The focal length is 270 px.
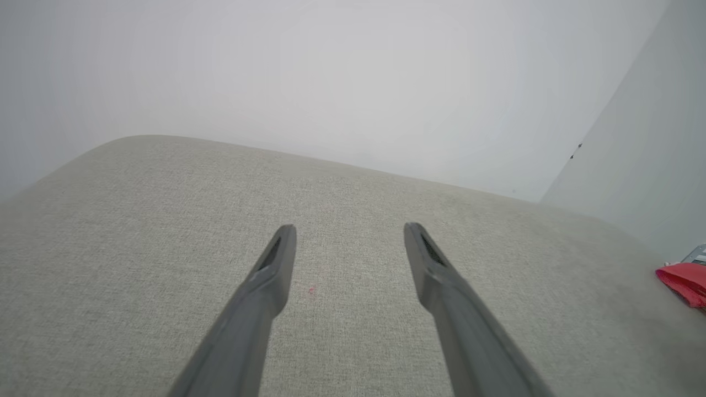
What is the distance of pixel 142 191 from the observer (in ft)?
1.03

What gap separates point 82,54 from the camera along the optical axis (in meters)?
0.50

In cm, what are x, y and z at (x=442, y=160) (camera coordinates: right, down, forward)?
(23.6, -6.7, 70.8)

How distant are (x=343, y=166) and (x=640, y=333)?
1.474 feet

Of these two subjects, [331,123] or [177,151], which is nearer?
[177,151]

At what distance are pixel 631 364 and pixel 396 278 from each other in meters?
0.26

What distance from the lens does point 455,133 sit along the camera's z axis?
67.2 centimetres

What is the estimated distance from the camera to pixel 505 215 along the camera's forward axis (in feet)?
1.49

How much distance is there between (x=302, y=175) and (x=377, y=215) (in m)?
0.14

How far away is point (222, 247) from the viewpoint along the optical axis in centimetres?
26.1

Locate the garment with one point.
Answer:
(683, 278)

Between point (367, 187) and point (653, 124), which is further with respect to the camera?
point (653, 124)

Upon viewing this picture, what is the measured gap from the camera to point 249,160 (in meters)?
0.43

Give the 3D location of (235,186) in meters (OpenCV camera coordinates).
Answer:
(-0.149, 0.000, 0.353)

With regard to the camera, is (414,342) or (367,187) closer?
(414,342)

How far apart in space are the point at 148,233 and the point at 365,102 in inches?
18.80

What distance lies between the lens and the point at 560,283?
33.0 cm

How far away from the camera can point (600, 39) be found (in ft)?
1.92
